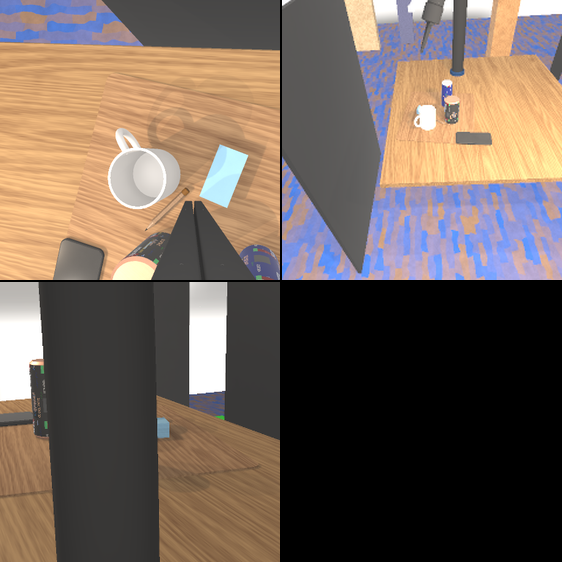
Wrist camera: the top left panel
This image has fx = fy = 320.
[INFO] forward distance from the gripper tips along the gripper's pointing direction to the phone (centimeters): 26.3
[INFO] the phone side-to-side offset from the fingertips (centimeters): left by 15.1
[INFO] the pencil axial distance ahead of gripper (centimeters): 26.9
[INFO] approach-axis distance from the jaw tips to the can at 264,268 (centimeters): 14.8
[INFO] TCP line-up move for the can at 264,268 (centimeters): right by 9.2 / down by 16.0
